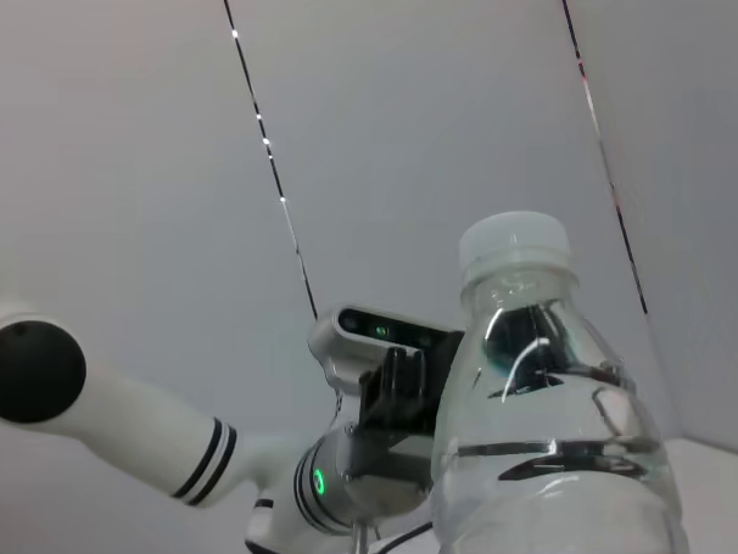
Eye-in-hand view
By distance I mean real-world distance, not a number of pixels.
- range pixel x=147, y=241 to pixel x=441, y=62: 401 mm.
- depth to pixel x=133, y=363: 835 mm.
- viewer distance to pixel x=273, y=334: 862 mm.
- depth of pixel x=632, y=28: 799 mm.
- true distance pixel x=273, y=147 to pixel x=273, y=334: 216 mm.
